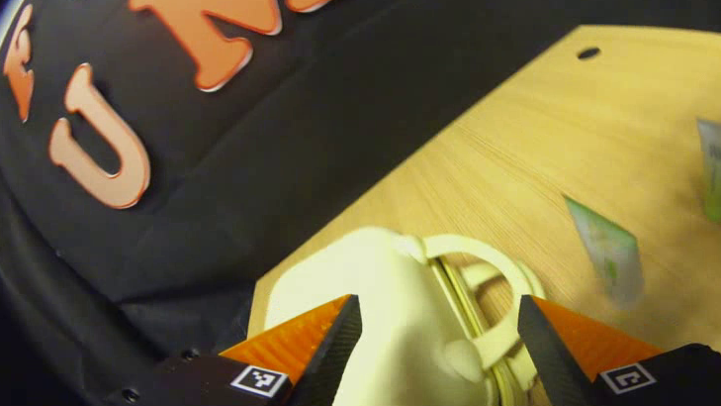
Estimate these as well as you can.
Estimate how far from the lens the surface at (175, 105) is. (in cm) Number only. 50.1
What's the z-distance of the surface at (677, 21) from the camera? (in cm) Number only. 27.8
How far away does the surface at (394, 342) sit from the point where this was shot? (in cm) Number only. 21.1
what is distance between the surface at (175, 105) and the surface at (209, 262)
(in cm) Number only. 44.1
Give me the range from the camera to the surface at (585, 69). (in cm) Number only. 38.2
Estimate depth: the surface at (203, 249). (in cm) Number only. 71.5
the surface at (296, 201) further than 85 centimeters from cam No.
